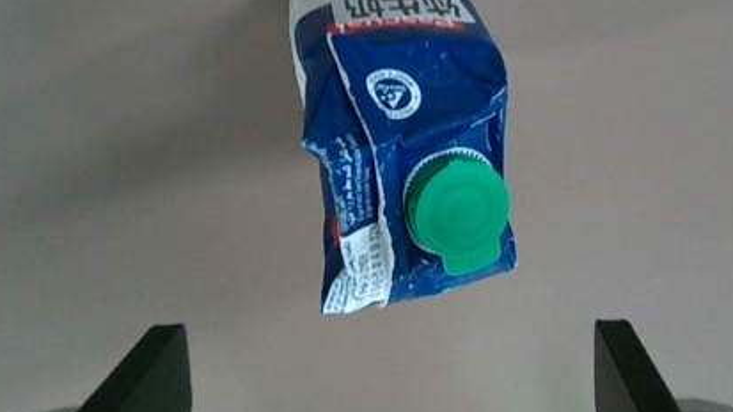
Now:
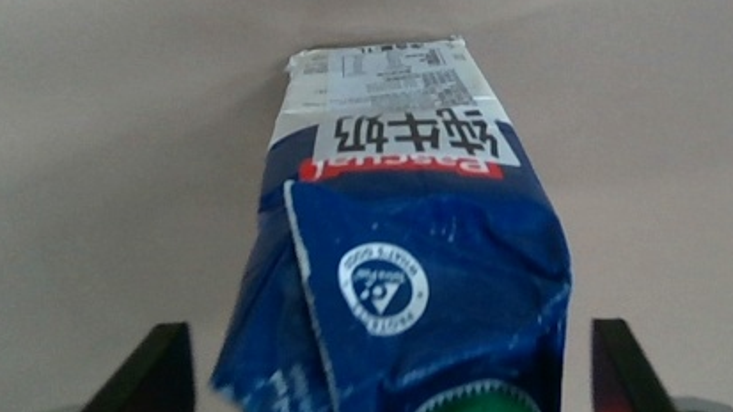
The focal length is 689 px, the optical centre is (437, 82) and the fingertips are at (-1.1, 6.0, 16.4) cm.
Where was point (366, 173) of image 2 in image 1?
[374, 29]
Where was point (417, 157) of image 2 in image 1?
[406, 19]
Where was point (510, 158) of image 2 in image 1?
[468, 18]
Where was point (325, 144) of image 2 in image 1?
[341, 14]
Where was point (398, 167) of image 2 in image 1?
[394, 25]
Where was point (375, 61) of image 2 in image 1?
out of view
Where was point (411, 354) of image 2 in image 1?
[414, 127]
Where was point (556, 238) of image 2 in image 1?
[498, 62]
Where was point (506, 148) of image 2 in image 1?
[465, 11]
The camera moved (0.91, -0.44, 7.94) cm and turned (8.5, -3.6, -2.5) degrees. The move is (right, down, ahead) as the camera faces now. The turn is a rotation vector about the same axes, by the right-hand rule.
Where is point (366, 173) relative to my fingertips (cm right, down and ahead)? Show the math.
Same point in image 1: (374, 29)
Lens distortion: small
Without the rotation = (374, 29) rotated by (-8.5, 3.6, 2.5) degrees = (418, 130)
Disparity in x = 418 − 366 = 52 px
Pixels from centre = 418 − 437 = -19 px
Depth = (focal length × move right − pixels from centre × move ahead) / disparity = (689 × 0.91 − (-19) × 7.94) / 52 = (626.99 − (-150.86)) / 52 = 777.85 / 52 = 15.0 cm
Right of the camera = (x − centre x) × depth / focal length = (366 − 437) × 15.0 / 689 = -1.5 cm
Down from the camera = (y − centre y) × depth / focal length = (173 − 82) × 15.0 / 689 = 2.0 cm
Offset = (right, down, depth) − fingertips = (-1.5, 2.0, 15.0) − (-1.1, 6.0, 16.4) = (-0.4, -4.0, -1.4) cm
Between the fingers? no
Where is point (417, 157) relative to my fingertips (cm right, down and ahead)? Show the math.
Same point in image 1: (406, 19)
Lens distortion: small
Without the rotation = (406, 19) rotated by (-8.5, 3.6, 2.5) degrees = (450, 121)
Disparity in y = 121 − 157 = -36 px
Pixels from centre = 121 − 82 = 39 px
Depth = (focal length × move down − pixels from centre × move ahead) / disparity = (689 × (-0.44) − 39 × 7.94) / (-36) = (-303.16 − 309.66) / (-36) = -612.82 / (-36) = 17.0 cm
Right of the camera = (x − centre x) × depth / focal length = (417 − 437) × 17.0 / 689 = -0.5 cm
Down from the camera = (y − centre y) × depth / focal length = (157 − 82) × 17.0 / 689 = 1.9 cm
Offset = (right, down, depth) − fingertips = (-0.5, 1.9, 17.0) − (-1.1, 6.0, 16.4) = (0.6, -4.1, 0.6) cm
Between the fingers? no
